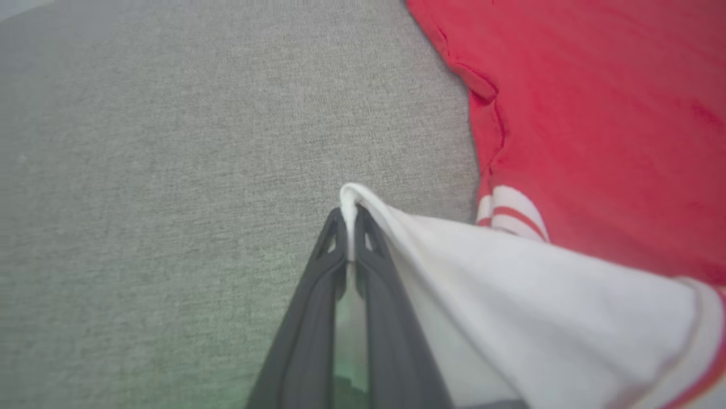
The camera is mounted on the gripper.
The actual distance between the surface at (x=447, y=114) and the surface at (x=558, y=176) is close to 0.057 meters.
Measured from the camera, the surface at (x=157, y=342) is 0.092 meters away.
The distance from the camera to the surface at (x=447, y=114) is 0.137 meters.
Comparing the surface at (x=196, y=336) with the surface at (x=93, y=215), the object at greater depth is the surface at (x=93, y=215).
